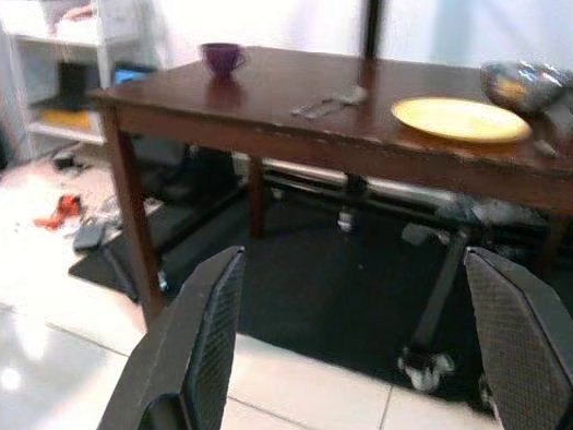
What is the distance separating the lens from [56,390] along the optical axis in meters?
0.994

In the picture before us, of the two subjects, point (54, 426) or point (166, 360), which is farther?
point (54, 426)

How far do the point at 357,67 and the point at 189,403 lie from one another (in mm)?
1041

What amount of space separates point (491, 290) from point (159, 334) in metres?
0.069

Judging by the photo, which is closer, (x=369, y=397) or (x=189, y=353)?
(x=189, y=353)

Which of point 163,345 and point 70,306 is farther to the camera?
point 70,306

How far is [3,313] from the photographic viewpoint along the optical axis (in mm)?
1200

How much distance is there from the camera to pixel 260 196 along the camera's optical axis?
1.445 m

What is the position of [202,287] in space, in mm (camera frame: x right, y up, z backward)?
(-16, -14, -88)

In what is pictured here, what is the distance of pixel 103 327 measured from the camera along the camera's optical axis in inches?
45.45

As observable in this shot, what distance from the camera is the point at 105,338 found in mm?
1121

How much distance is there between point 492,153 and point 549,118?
0.208 m

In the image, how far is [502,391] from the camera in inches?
3.42

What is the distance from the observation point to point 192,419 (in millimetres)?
69

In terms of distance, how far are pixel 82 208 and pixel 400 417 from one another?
1.307 meters

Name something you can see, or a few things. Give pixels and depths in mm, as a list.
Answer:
- dark wooden table (318, 128): 658 mm

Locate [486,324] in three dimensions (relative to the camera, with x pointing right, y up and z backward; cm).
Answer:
(4.5, -2.5, -9.8)

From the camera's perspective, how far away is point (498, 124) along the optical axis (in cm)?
64.5
